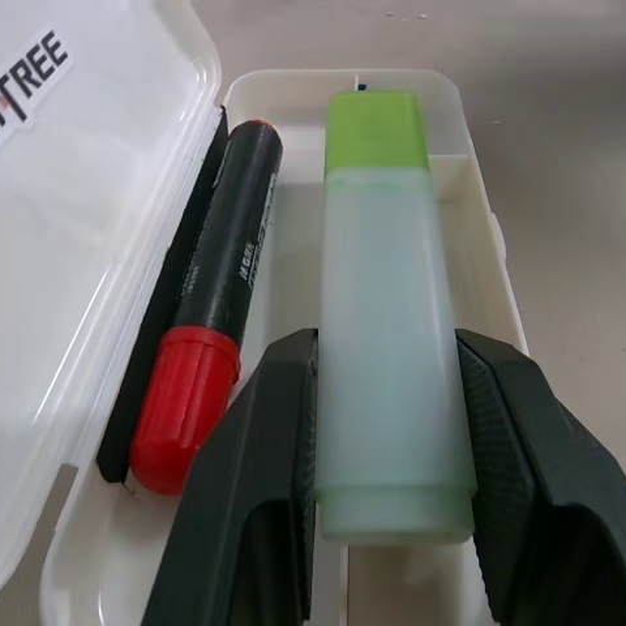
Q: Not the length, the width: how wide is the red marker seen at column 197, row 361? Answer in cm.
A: 1.6 centimeters
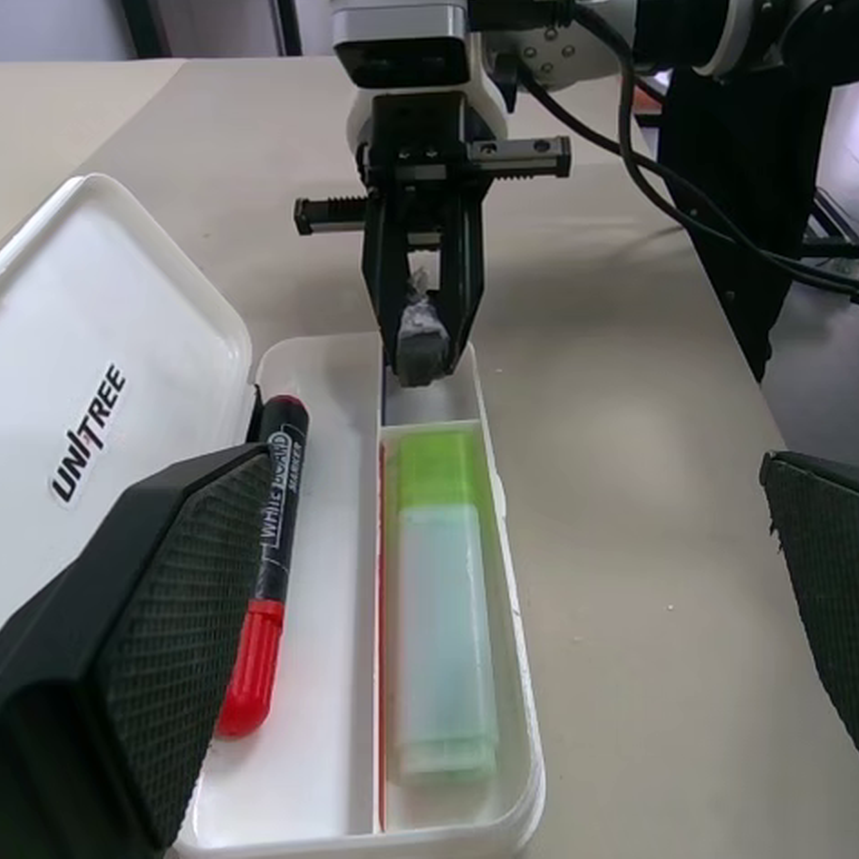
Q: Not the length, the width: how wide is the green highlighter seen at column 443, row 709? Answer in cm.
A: 2.6 centimeters
